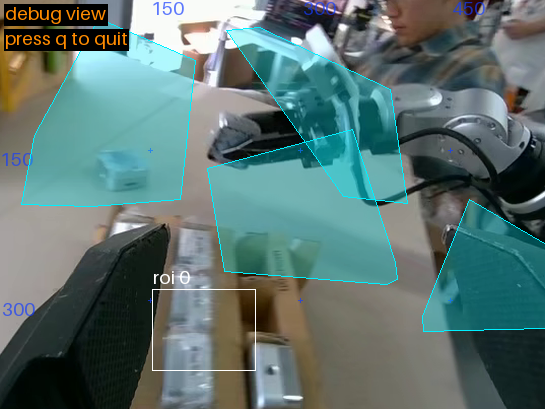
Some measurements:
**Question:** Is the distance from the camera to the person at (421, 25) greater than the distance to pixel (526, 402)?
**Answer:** yes

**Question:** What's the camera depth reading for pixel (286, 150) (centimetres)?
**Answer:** 34.8

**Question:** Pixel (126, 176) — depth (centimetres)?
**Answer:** 37.5

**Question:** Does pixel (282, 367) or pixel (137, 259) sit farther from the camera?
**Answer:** pixel (282, 367)

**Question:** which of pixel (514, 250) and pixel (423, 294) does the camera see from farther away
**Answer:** pixel (423, 294)

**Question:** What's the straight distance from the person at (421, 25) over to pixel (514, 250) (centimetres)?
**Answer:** 90.9

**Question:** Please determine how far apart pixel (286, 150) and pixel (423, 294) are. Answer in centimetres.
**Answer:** 17.7

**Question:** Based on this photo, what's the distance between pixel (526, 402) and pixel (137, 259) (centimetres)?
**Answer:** 7.5

